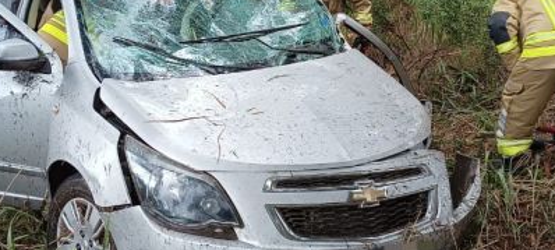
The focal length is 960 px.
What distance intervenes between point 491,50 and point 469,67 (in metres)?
0.21

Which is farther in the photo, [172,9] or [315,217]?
[172,9]

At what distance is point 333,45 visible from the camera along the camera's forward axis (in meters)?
4.60

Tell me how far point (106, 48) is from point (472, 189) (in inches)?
65.9

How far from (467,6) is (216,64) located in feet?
10.1

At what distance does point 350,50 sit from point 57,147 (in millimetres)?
1517

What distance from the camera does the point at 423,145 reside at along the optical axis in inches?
154

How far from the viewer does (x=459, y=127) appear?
5914 mm

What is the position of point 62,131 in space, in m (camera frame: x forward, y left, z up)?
(3.87, 0.88, -0.03)

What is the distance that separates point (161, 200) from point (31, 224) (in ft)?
3.91

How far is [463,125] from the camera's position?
5965 mm

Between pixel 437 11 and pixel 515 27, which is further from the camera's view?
pixel 437 11

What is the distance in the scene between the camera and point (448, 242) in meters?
3.76

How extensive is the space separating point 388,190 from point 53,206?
1.37m

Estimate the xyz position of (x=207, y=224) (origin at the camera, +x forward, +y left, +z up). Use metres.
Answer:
(3.38, 0.25, -0.35)

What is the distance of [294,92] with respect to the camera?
12.9 feet

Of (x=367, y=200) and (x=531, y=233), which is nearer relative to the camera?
(x=367, y=200)

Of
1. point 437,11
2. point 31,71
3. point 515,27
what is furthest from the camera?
point 437,11

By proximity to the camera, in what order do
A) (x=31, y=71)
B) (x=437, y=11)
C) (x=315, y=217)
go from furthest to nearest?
1. (x=437, y=11)
2. (x=31, y=71)
3. (x=315, y=217)

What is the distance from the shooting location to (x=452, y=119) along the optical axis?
607cm

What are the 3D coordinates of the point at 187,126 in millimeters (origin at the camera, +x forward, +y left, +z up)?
(3587, 338, -5)

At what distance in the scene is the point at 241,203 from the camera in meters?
3.38

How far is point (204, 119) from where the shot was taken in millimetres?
3651
